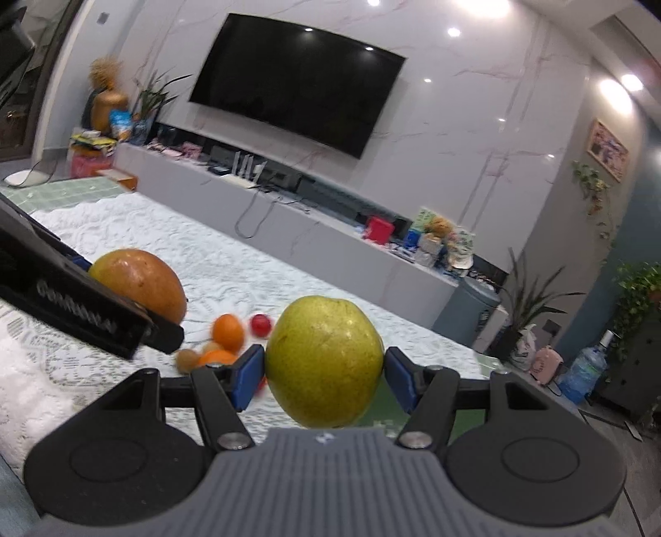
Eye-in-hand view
**Question:** Tell me how far into the scene the marble wall at [474, 136] sits, measured from the camera. Roughly is fine. Write numbers in words.
**Answer:** one hundred fifty-nine centimetres

**Question:** Tell me how far into the scene the green pear at [324, 360] sits, measured from the camera. Roughly is fine. Write numbers in words.
**Answer:** twelve centimetres

**Question:** Tell me how far into the scene the surface at [287, 251] sits, measured from the camera. Roughly is fine. Write numbers in words.
**Answer:** one hundred seventy-two centimetres

**Question:** Tell me how far into the scene the surface at [178, 345] sits, measured from the camera. Roughly is fine. Write numbers in words.
**Answer:** sixteen centimetres

**Question:** Tell me how far into the scene the surface at [254, 150] sits, measured from the camera. Roughly is fine. Write numbers in words.
**Answer:** one hundred eighty-two centimetres

**Question:** Tell me how far into the scene the surface at [281, 36] sits, measured from the camera. Roughly is fine. Write numbers in words.
**Answer:** one hundred forty-six centimetres

**Question:** Now determine: the surface at [416, 20] or the surface at [90, 119], which is farther from the camera?
**Answer:** the surface at [90, 119]

